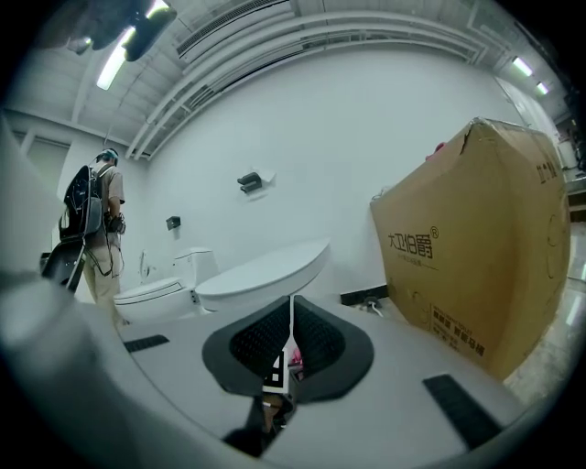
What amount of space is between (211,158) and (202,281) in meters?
1.195

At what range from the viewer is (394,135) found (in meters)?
0.765

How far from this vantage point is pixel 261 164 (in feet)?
3.449

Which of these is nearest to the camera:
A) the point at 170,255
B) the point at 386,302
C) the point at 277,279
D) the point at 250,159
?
the point at 277,279

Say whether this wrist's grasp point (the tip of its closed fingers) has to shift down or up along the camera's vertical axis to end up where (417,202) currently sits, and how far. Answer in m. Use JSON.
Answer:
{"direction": "up", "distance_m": 0.135}

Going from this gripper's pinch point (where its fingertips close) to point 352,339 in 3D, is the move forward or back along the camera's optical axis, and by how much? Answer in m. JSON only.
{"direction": "back", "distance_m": 0.058}

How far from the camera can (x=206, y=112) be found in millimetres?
1300

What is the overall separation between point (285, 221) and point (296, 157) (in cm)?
49.1

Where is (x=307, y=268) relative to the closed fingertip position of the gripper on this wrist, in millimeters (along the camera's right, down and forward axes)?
(39, 37, 214)

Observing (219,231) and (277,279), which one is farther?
(219,231)

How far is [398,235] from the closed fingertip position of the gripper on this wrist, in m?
0.597

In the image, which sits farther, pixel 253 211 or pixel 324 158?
pixel 253 211

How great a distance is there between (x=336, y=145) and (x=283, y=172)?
441 millimetres

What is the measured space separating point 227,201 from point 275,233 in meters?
0.540

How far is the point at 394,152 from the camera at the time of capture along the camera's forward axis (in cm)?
77.5

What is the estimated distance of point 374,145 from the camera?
812mm

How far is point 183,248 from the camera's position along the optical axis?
4.362 ft

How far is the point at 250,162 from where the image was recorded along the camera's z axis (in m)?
1.080

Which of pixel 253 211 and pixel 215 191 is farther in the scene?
pixel 215 191

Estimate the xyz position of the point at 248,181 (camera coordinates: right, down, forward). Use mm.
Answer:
(-346, -376, 1011)

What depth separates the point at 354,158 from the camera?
2.808 feet

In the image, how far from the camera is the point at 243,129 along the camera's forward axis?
111.2 cm

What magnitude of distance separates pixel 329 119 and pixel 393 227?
3.079ft

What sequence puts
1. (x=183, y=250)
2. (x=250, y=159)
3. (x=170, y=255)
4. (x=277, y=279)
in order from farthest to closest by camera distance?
(x=170, y=255) → (x=250, y=159) → (x=183, y=250) → (x=277, y=279)

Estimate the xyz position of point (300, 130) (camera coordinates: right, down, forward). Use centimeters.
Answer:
(5.7, -79.1, 96.0)

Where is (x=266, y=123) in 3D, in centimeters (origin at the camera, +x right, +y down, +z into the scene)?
(-23.7, -95.4, 104.3)

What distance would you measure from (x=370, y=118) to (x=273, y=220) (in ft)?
3.582
